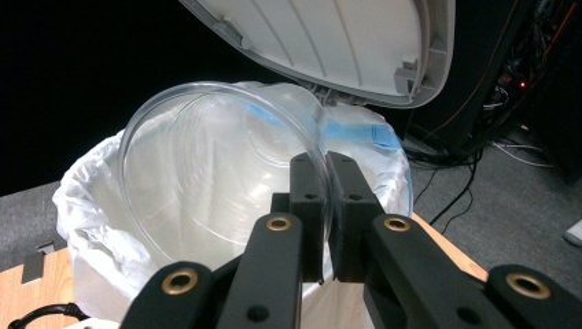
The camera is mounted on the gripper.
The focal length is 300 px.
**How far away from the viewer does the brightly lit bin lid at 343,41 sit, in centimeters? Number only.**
18.8

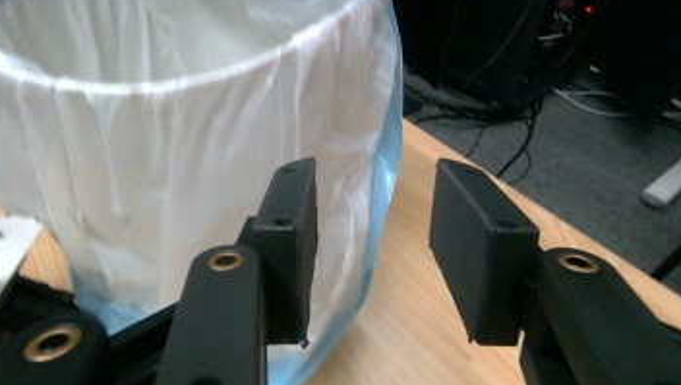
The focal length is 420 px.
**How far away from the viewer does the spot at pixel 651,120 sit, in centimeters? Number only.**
141.9

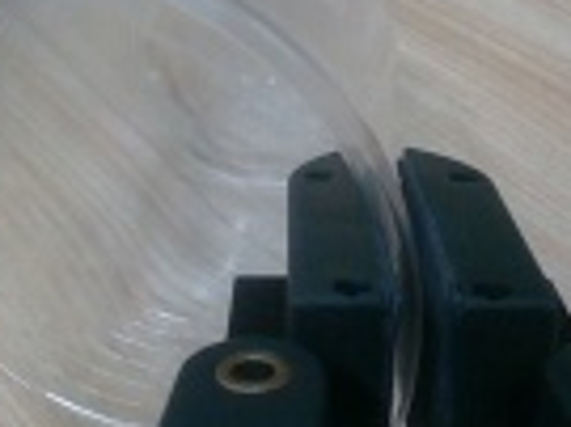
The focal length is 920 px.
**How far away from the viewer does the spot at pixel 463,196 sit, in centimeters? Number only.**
9.8

